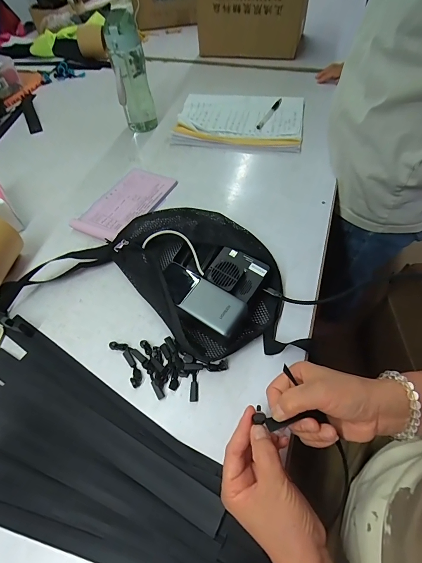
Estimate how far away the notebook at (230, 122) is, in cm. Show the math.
Edge pixels: (177, 117), (303, 124)
Real size ≈ 29.9 cm
Size in pixels = √((303 − 177)² + (124 − 117)²) = 126 px
Focal length ≈ 300 px
Distance = focal length × real size / size in pixels = 300 × 29.9 / 126 = 71.2 cm
